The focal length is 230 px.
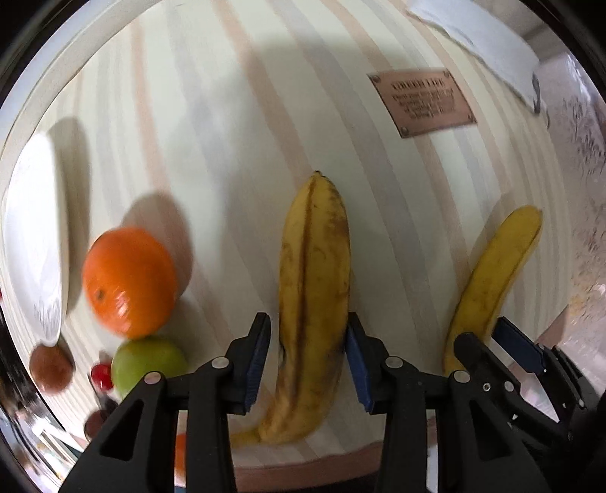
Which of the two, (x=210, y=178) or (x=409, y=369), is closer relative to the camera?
(x=409, y=369)

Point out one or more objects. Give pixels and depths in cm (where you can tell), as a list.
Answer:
- brown fruit (51, 368)
- green apple (147, 363)
- copper plaque (422, 102): 9.3 cm
- white plate (34, 242)
- small red fruit (101, 373)

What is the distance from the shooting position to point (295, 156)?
9.8 centimetres

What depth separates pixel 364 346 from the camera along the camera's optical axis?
85 millimetres

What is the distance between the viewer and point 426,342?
118 millimetres

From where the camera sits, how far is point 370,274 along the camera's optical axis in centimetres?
10.9

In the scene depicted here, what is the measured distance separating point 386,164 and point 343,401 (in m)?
0.137

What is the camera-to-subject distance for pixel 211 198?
100mm

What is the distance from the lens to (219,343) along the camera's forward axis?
116 mm

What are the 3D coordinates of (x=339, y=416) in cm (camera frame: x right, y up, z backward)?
(2.3, -10.5, -12.6)

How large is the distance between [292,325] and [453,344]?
3.66 inches

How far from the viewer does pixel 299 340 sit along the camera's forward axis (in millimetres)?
93

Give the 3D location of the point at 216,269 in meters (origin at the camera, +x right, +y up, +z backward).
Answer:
(-0.043, -0.006, -0.107)

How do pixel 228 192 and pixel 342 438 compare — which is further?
pixel 342 438

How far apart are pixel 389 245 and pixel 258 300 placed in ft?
0.225

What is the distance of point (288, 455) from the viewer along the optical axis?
133 mm

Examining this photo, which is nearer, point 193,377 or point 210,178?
point 193,377

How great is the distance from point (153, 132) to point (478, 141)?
0.609ft
